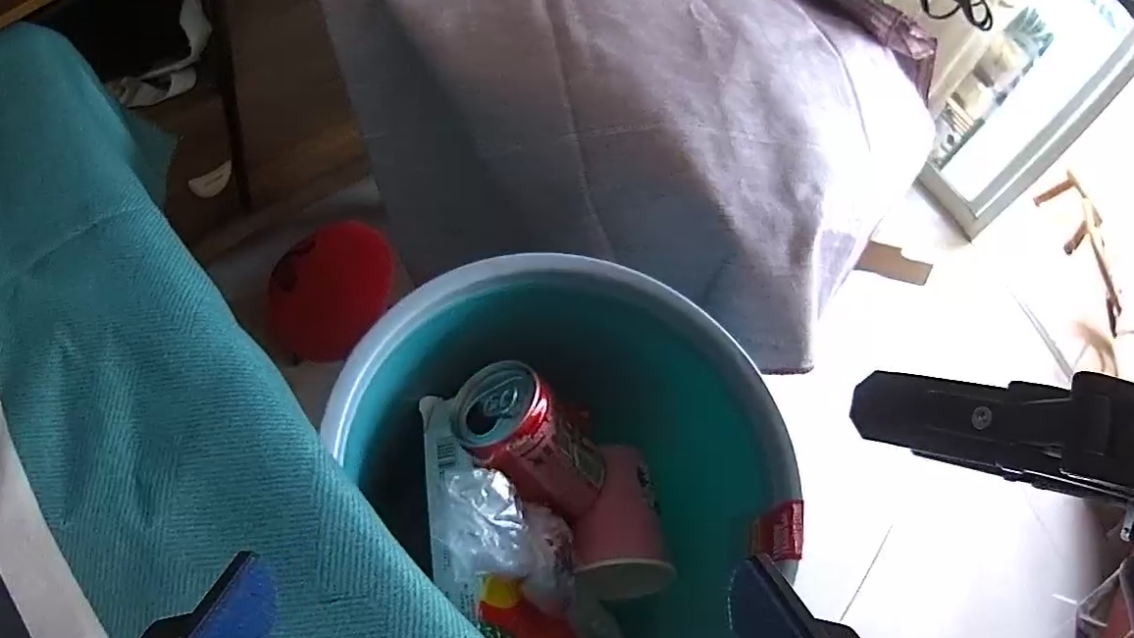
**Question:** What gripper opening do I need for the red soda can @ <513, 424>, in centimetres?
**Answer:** About 4.6 cm.

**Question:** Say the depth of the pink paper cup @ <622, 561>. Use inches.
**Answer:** 13.1 in from the camera.

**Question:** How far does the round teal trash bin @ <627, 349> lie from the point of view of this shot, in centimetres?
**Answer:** Estimated at 34.6 cm.

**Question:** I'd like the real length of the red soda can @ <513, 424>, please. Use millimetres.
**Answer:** Best guess, 102 mm.

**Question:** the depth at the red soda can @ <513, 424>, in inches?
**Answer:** I'd estimate 11.9 in.

